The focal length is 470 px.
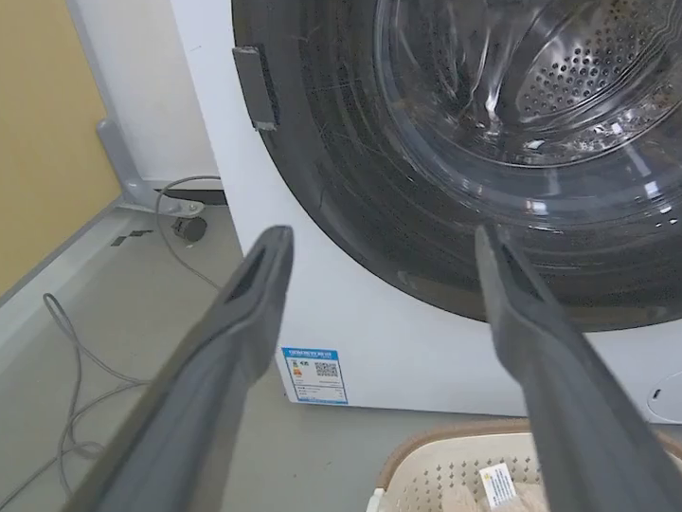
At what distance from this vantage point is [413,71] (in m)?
0.361

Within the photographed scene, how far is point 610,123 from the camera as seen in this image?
1.205 feet

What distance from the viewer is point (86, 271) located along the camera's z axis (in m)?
1.027

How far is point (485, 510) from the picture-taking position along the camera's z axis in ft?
1.387

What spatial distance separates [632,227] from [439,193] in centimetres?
16.6

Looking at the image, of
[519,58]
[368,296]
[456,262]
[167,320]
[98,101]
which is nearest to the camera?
[519,58]

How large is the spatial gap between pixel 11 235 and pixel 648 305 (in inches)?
38.07

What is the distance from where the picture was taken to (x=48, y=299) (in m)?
0.962

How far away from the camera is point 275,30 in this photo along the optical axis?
307mm

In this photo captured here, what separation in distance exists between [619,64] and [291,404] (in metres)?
0.579

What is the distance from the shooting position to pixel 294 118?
1.130 ft

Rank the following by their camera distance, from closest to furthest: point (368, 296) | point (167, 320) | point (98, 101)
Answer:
point (368, 296) < point (167, 320) < point (98, 101)

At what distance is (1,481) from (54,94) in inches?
25.40

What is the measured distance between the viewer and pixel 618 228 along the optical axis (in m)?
0.372

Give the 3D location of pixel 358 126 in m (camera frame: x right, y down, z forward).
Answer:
(0.013, -0.103, 0.363)

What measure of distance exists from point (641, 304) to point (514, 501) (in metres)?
0.207

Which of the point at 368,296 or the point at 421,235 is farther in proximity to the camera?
the point at 368,296

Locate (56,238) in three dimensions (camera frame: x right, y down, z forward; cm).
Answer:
(-54.3, -3.5, 93.8)

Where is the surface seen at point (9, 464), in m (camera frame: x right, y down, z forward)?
(-0.450, 0.282, 0.690)

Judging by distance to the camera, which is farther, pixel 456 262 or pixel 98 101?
pixel 98 101

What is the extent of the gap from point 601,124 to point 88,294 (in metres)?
0.949

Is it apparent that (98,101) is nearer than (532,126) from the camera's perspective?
No

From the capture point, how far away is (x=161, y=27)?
897mm
